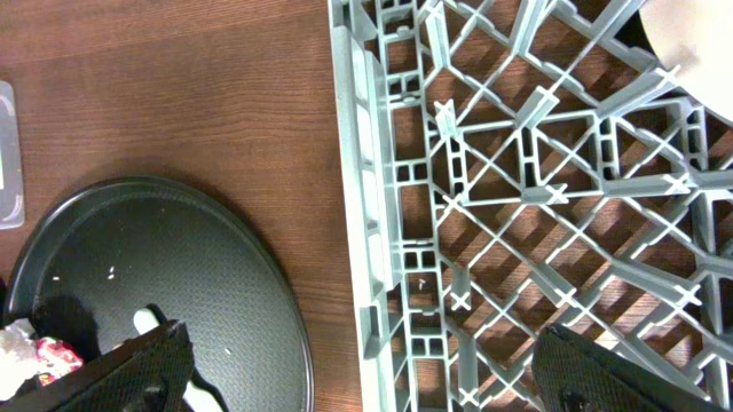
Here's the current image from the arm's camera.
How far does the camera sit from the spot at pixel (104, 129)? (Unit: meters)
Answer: About 0.387m.
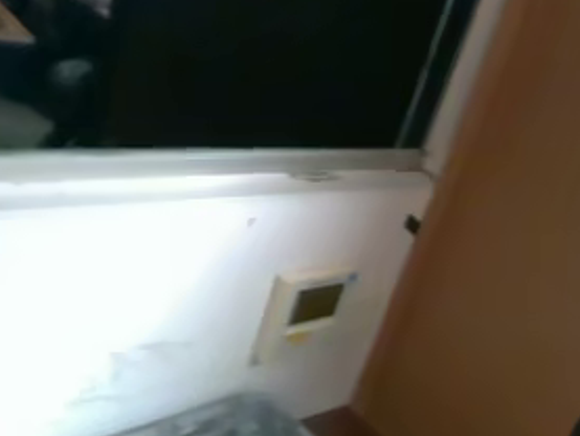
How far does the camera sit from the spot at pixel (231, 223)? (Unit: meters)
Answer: About 0.712m.
